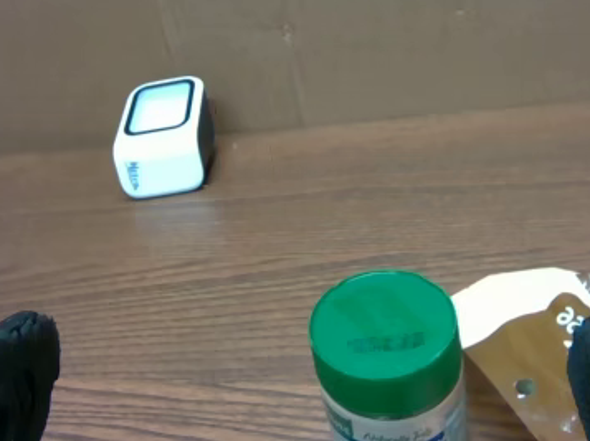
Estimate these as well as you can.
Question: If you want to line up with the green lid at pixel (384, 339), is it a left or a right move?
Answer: I'm going with right.

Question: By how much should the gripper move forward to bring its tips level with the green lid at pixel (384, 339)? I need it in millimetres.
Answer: That'd be 98 millimetres.

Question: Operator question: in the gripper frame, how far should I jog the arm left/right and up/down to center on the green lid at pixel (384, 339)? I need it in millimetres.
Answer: It's 28 millimetres right and 96 millimetres down in the gripper's frame.

